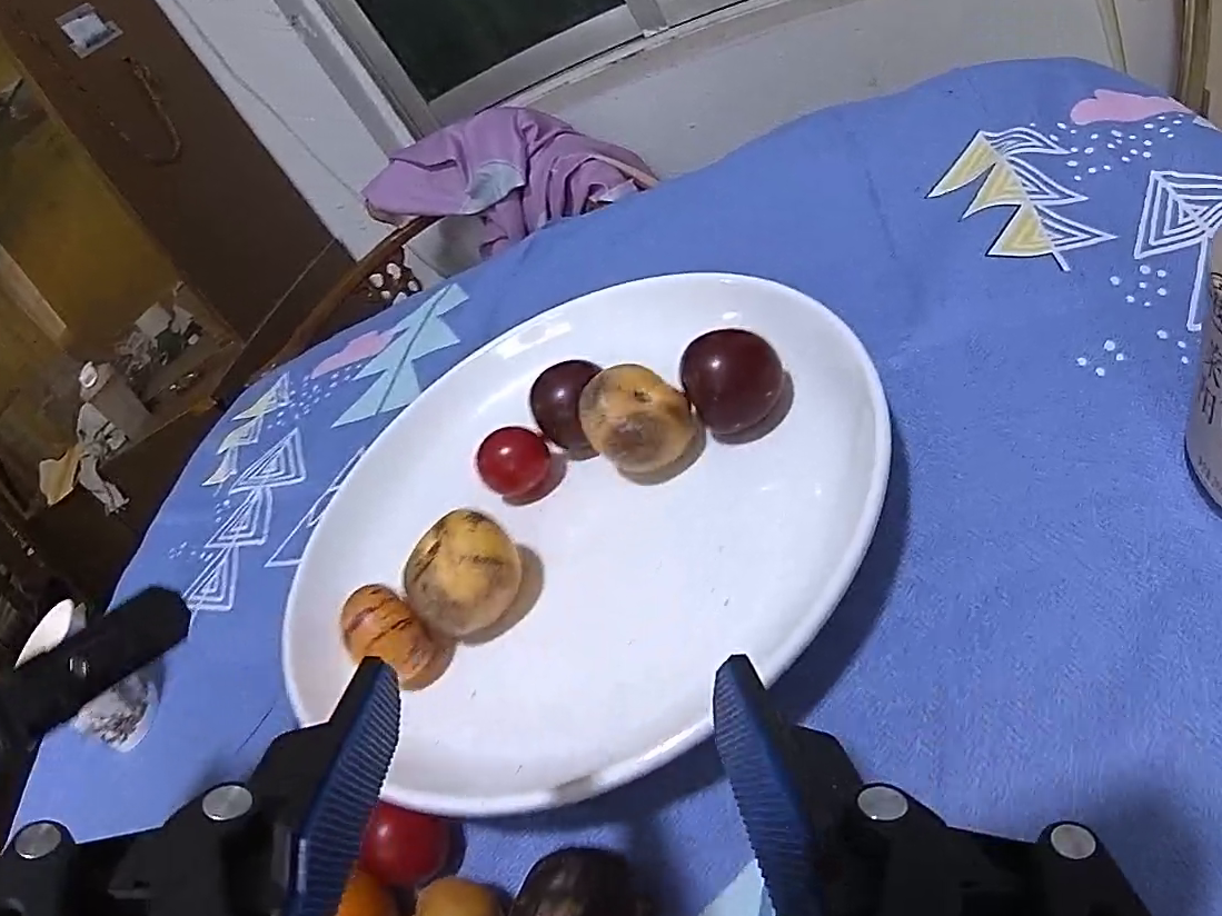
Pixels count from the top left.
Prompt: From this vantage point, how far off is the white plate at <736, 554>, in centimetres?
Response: about 22.5 centimetres

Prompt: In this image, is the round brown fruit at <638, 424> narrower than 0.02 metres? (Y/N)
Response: N

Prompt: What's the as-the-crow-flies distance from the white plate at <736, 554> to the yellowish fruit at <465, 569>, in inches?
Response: about 3.7 inches

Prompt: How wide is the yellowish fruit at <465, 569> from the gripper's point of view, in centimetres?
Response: about 4.3 centimetres

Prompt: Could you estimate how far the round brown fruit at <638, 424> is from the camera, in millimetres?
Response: about 251 millimetres

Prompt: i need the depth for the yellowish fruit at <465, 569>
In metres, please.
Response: about 0.237 metres

